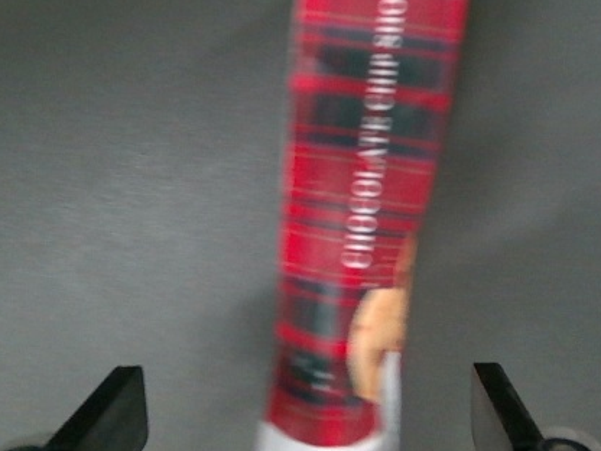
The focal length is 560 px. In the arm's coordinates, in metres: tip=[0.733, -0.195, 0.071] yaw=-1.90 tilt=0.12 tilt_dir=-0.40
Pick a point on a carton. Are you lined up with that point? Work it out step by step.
Carton: at (377, 195)
Where the gripper would land: (303, 366)
Gap right in the picture ~ 0.021 m
Gap up in the picture ~ 0.050 m
Picture right, in the arm's axes = (cos(yaw), sin(yaw)) = (cos(-1.90), sin(-1.90)) = (-0.323, -0.946)
Picture up, in the arm's axes = (-sin(yaw), cos(yaw)) = (0.946, -0.323)
Move = gap right * picture right + gap up * picture up = 0.021 * (-0.323, -0.946) + 0.050 * (0.946, -0.323) = (0.041, -0.036) m
New position = tip + move = (0.733, -0.195) + (0.041, -0.036) = (0.774, -0.231) m
Distance to move = sqrt(0.041**2 + (-0.036)**2) = 0.055 m
Lined up (within 0.02 m)? 0.055 >= 0.02, so no
